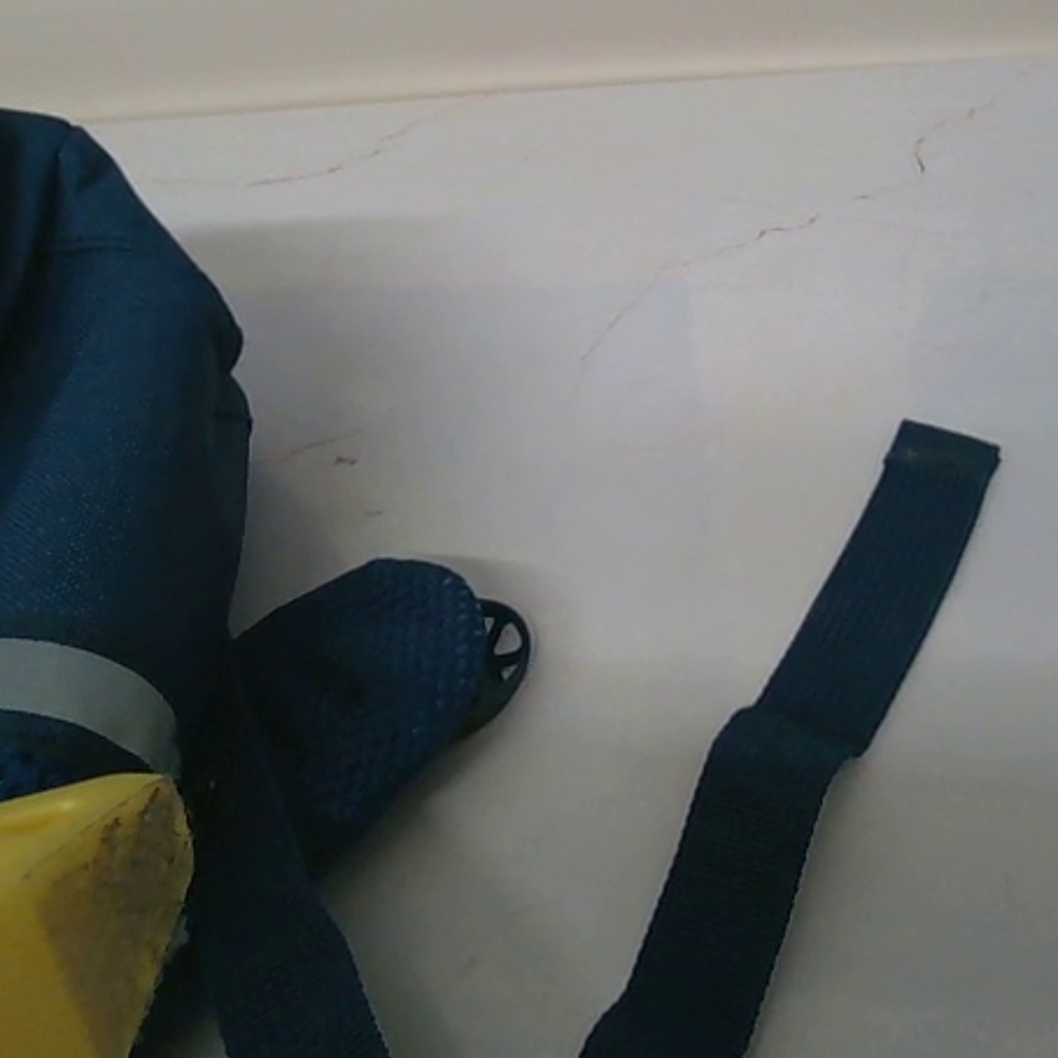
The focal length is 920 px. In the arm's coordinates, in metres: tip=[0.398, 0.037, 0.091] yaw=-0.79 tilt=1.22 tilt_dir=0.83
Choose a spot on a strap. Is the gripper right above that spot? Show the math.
Strap: at (688, 1005)
Spot straight below the gripper: (692, 1017)
Offset right in the image: about 0.000 m
Offset up in the image: about 0.001 m
Image right, in the arm's axes = (cos(yaw), sin(yaw)) = (cos(-0.79), sin(-0.79)) = (0.704, -0.710)
Image up, in the arm's axes = (-sin(yaw), cos(yaw)) = (0.710, 0.704)
Move = offset right * image right + offset up * image up = 0.000 * (0.704, -0.710) + 0.001 * (0.710, 0.704) = (0.001, 0.001) m
New position = tip + move = (0.398, 0.037) + (0.001, 0.001) = (0.399, 0.038) m
Length of the move = sqrt(0.001^2 + 0.001^2) = 0.001 m
Lined up (within 0.02 m)? 0.001 < 0.02, so yes
